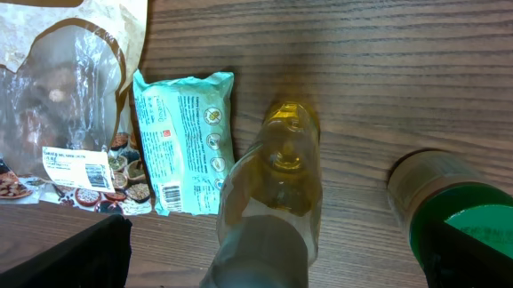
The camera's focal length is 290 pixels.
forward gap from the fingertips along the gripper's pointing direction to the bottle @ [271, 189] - 1.4 centimetres.
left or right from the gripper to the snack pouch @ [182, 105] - Left.
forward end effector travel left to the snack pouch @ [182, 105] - 12.3 centimetres.
